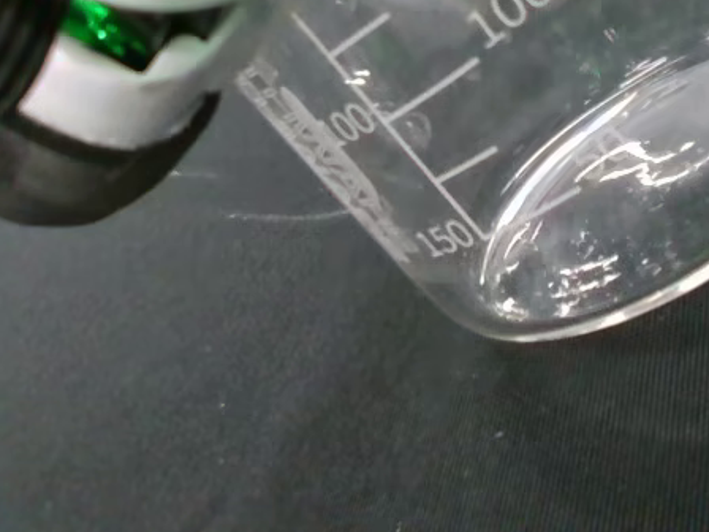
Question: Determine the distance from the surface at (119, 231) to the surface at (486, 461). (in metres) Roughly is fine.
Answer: roughly 0.16 metres

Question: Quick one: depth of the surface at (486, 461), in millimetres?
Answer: roughly 130 millimetres

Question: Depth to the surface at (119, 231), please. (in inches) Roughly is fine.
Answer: roughly 10 inches

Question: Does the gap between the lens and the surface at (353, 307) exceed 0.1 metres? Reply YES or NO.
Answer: YES

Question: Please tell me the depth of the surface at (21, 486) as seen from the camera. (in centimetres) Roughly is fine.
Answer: roughly 20 centimetres

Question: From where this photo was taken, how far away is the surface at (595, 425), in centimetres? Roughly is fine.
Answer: roughly 12 centimetres

